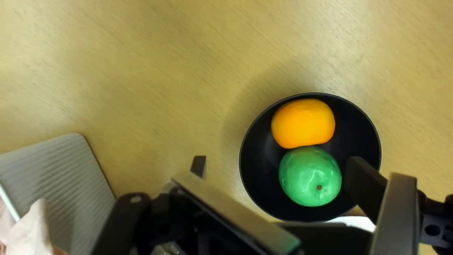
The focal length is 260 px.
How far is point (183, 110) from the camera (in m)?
0.383
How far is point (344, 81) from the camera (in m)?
0.355
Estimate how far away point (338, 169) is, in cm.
33.2
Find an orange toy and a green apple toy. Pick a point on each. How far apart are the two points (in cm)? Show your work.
Orange toy: pixel (302, 122), depth ≈ 30.8 cm
Green apple toy: pixel (309, 177), depth ≈ 31.7 cm
Gap across the image ≈ 6.7 cm
Depth gap = 31.7 - 30.8 = 0.9 cm
Total distance = sqrt(gap across the image^2 + depth gap^2) = sqrt(6.7^2 + 0.9^2) = 6.8 cm
